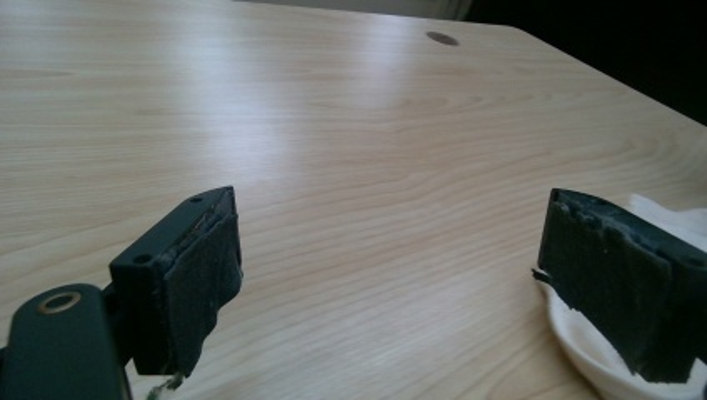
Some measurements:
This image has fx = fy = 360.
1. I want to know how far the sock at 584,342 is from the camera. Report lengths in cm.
That's 15.6 cm.
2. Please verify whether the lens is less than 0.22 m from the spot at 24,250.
yes
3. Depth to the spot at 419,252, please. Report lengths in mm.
Somewhere near 189 mm.
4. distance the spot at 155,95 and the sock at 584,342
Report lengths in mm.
Estimated: 281 mm.
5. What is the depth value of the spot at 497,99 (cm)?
Estimated at 37.9 cm.
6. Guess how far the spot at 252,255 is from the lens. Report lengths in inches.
It's about 6.5 in away.
